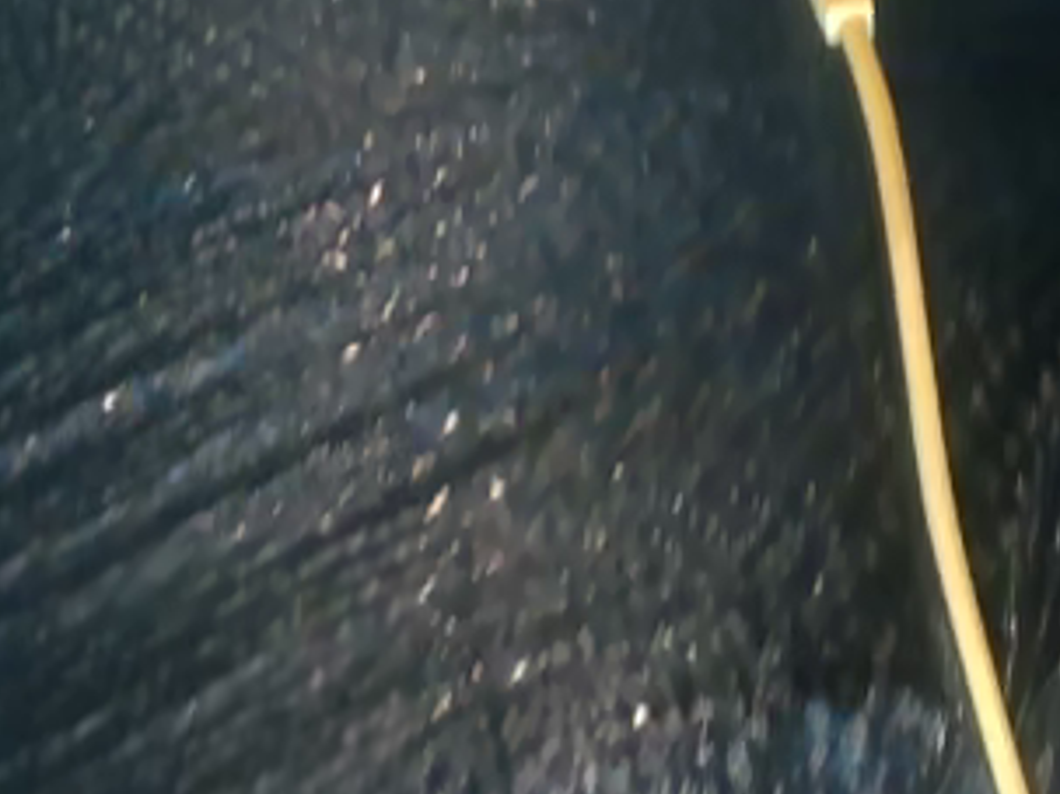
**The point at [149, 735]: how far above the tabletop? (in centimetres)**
Measured up from the tabletop, the point at [149, 735] is at 0.0 centimeters.

